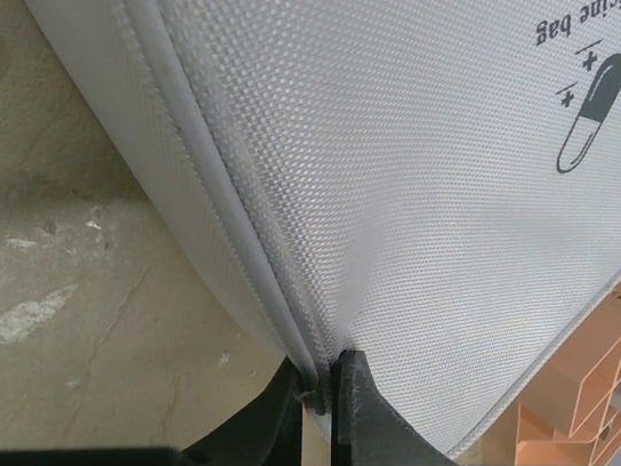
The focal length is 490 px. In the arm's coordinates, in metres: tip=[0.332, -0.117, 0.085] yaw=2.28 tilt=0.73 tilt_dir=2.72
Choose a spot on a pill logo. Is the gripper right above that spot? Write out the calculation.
Pill logo: at (612, 73)
Where the gripper would land: (329, 361)
Offset right in the image: about 0.113 m
Offset up in the image: about 0.073 m
Image right, in the arm's axes = (cos(yaw), sin(yaw)) = (cos(2.28), sin(2.28)) = (-0.651, 0.759)
Image up, in the arm's axes = (-sin(yaw), cos(yaw)) = (-0.759, -0.651)
Move = offset right * image right + offset up * image up = 0.113 * (-0.651, 0.759) + 0.073 * (-0.759, -0.651) = (-0.129, 0.038) m
New position = tip + move = (0.332, -0.117) + (-0.129, 0.038) = (0.203, -0.079) m
Length of the move = sqrt((-0.129)^2 + 0.038^2) = 0.134 m
Lined up (within 0.02 m)? 0.134 >= 0.02, so no
